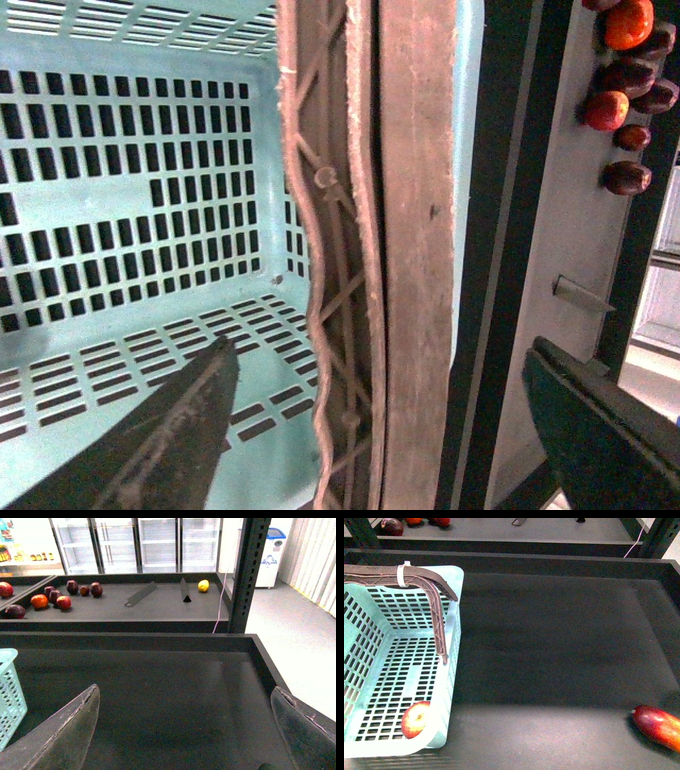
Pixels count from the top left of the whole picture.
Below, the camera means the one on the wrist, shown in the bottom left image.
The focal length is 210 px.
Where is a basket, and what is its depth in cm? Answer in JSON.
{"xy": [10, 691], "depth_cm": 49.4}
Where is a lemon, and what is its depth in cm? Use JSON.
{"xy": [202, 586], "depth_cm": 132.7}
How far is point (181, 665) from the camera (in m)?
0.75
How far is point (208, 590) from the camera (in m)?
1.37
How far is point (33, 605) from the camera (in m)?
1.20
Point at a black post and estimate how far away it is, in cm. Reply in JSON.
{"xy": [247, 575], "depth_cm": 67.3}
